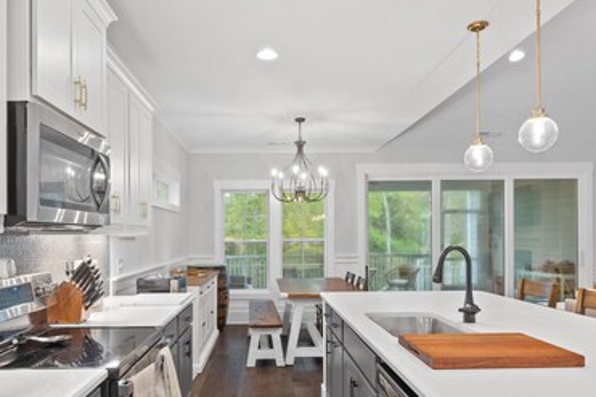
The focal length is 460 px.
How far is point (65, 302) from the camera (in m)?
2.350
